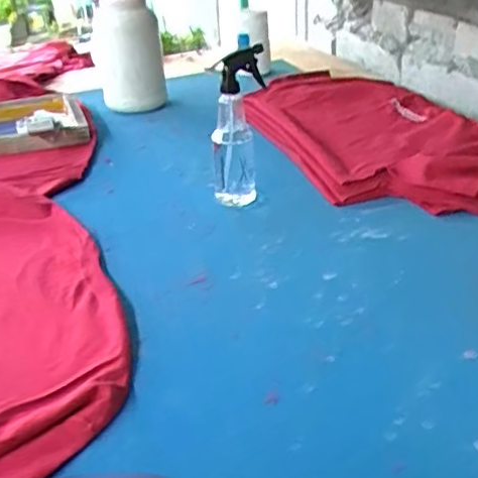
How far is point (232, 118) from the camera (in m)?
0.954
